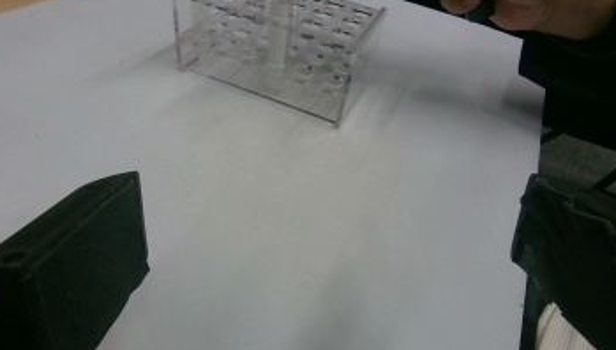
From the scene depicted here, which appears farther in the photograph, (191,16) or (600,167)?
(600,167)

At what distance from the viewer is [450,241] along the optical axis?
0.246m

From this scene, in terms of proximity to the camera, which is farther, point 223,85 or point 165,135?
point 223,85

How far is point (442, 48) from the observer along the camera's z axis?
44.5cm

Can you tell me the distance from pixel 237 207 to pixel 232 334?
0.260 ft

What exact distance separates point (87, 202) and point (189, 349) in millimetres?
129

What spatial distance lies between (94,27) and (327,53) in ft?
0.806

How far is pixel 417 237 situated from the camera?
0.244 meters

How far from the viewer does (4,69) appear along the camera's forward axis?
29.6cm

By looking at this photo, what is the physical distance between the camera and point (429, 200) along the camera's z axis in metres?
0.268

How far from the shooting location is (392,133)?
0.317 metres

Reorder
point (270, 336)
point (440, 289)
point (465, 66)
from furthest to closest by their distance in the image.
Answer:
point (465, 66) → point (440, 289) → point (270, 336)

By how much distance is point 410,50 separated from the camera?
1.416ft

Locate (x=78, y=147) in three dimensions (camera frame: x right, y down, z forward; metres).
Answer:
(-0.155, -0.019, 0.250)

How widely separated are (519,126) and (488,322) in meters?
0.213

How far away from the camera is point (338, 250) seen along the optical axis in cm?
22.7

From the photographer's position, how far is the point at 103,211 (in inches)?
2.71

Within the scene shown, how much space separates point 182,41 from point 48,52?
122 mm

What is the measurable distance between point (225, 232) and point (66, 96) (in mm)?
179

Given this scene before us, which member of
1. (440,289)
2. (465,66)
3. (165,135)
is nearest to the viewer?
(440,289)

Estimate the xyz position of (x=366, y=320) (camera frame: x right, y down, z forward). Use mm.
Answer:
(30, 75, 198)

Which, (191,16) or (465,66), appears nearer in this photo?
(191,16)

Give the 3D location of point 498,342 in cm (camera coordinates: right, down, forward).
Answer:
(9.9, 8.6, 20.2)
